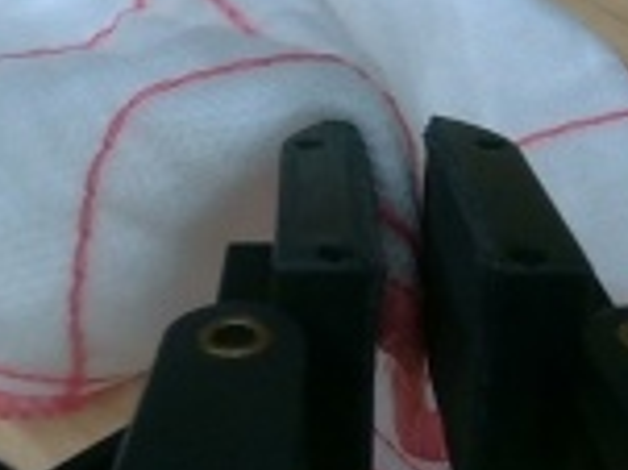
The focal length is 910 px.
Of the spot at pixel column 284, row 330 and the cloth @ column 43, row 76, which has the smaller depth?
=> For the spot at pixel column 284, row 330 versus the cloth @ column 43, row 76, closer to the camera is the spot at pixel column 284, row 330.
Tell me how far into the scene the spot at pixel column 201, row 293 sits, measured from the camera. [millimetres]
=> The range from the camera to the spot at pixel column 201, row 293 is 128 millimetres.
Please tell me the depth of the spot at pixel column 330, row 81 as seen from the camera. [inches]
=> The spot at pixel column 330, row 81 lies at roughly 4.6 inches from the camera.
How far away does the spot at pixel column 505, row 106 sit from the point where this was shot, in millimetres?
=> Looking through the camera, the spot at pixel column 505, row 106 is about 160 millimetres away.
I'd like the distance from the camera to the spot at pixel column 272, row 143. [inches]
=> The range from the camera to the spot at pixel column 272, row 143 is 4.5 inches.
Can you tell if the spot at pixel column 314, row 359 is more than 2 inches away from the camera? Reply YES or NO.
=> YES.
